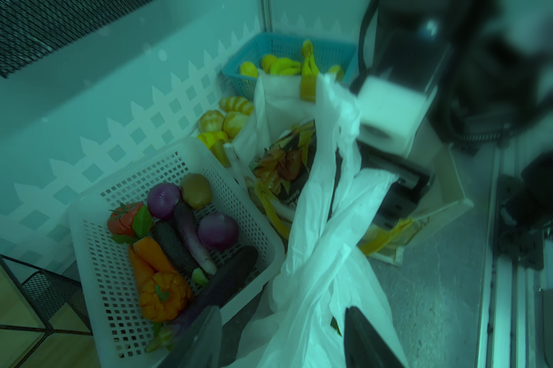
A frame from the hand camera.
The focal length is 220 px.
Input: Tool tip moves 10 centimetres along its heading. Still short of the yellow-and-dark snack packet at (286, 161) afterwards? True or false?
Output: true
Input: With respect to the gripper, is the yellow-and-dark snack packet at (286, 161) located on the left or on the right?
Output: right
